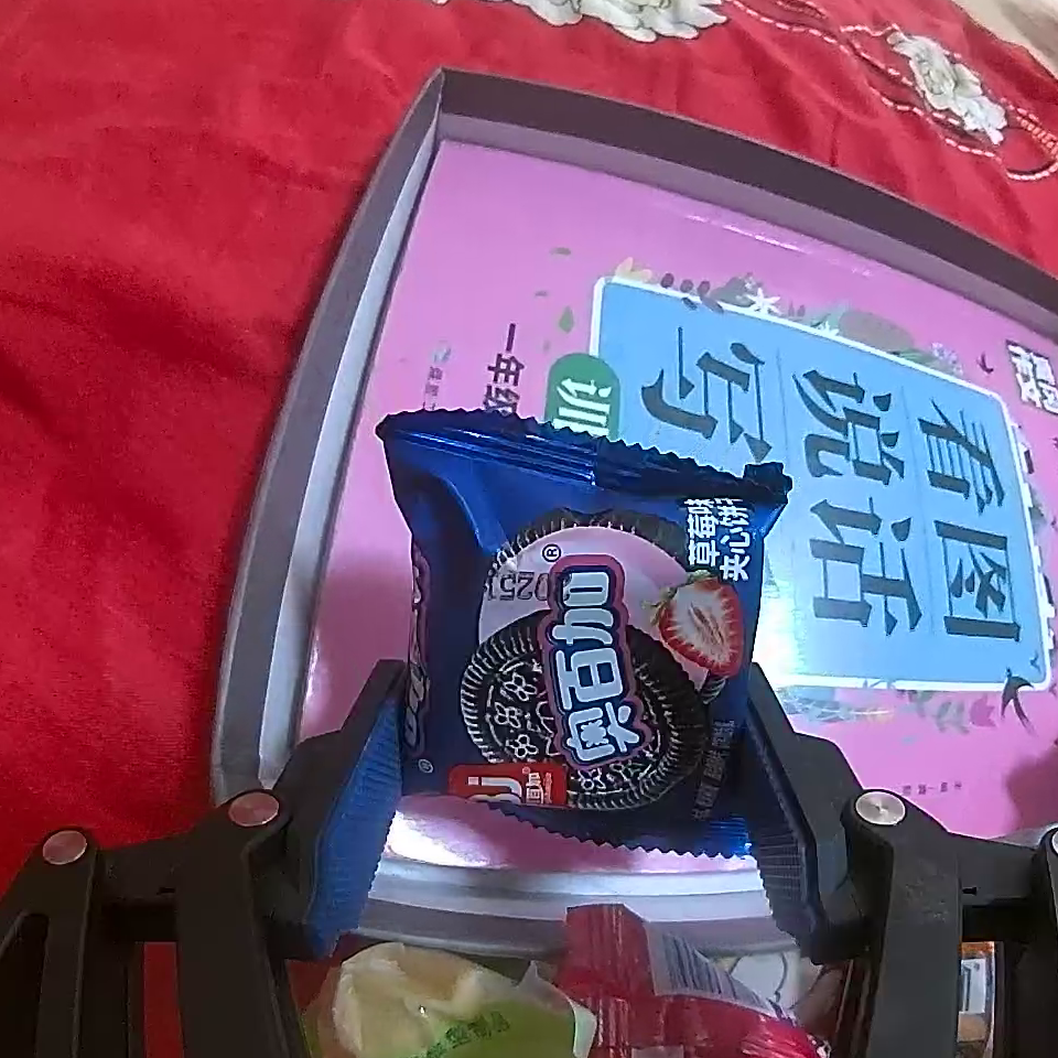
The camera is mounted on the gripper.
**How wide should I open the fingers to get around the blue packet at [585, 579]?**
5.0 centimeters

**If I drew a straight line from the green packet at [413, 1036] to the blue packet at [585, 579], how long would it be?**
7.2 centimeters

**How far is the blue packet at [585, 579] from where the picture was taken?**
9.4 centimeters

